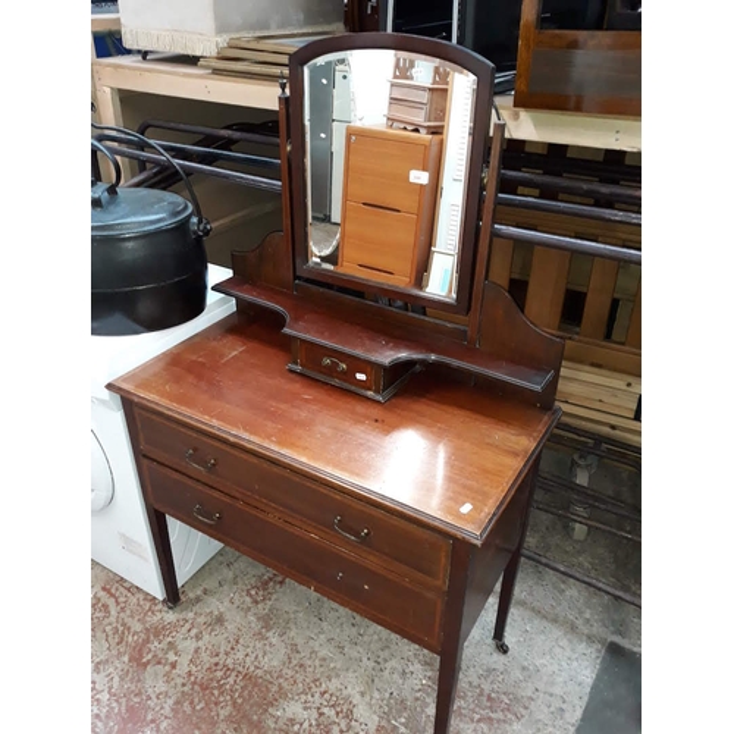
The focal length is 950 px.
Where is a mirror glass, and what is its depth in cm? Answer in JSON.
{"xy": [386, 166], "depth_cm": 195.2}
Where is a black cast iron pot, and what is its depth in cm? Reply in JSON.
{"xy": [144, 260], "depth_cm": 213.0}
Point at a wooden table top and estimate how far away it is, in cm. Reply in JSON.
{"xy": [351, 432], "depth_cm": 195.2}
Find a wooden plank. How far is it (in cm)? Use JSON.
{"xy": [184, 81], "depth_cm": 256.0}
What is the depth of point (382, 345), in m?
2.028
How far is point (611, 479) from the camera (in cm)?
287.2
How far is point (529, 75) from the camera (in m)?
1.912
